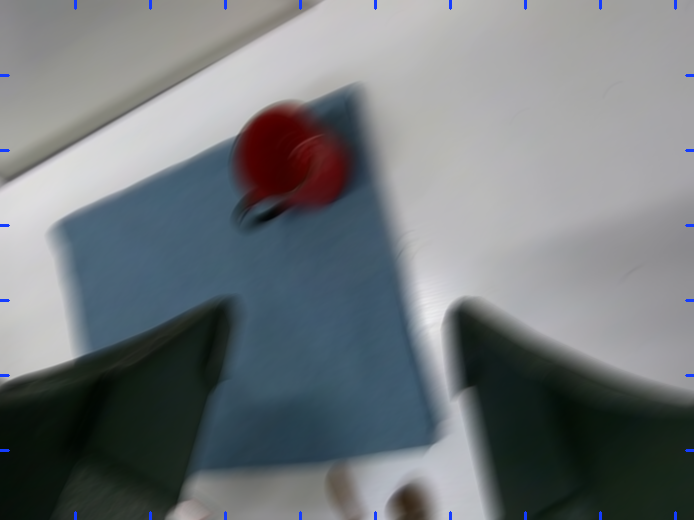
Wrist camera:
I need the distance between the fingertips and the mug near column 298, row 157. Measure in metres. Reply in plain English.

About 0.351 m.

